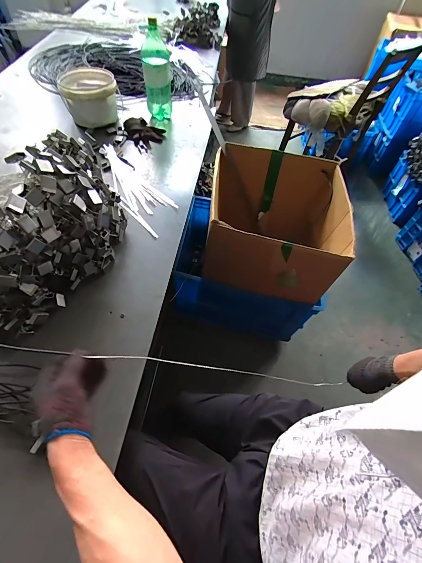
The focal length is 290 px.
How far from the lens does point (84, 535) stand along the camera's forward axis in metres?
0.32

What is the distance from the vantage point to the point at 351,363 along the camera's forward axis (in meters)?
1.52

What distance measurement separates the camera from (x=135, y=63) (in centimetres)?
154.4

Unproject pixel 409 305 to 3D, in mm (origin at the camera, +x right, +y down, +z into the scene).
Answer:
(1280, 155, 1859)

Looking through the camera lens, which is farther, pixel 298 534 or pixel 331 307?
pixel 331 307

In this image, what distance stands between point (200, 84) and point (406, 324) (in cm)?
187.7

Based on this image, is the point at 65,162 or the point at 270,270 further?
the point at 270,270

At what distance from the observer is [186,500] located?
522mm

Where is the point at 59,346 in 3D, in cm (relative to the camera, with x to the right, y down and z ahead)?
(-34.1, 14.6, 64.9)

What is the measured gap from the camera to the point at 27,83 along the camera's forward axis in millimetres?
1473

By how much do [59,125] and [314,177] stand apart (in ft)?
3.53

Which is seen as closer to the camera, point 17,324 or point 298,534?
point 298,534

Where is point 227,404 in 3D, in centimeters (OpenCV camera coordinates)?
(4.0, 30.4, 71.1)

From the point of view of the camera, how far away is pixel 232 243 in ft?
3.12

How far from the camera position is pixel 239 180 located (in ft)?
4.25

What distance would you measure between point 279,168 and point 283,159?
0.151 ft

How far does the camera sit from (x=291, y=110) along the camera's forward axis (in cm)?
192.8

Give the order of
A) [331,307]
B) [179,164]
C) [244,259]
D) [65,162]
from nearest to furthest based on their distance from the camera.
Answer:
1. [65,162]
2. [244,259]
3. [179,164]
4. [331,307]

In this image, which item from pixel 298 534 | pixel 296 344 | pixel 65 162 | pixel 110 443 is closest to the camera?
pixel 298 534

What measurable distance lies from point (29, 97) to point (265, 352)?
1.71m

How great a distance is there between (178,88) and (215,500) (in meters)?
1.71

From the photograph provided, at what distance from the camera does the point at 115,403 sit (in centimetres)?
63.6

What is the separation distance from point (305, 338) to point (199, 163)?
3.510ft
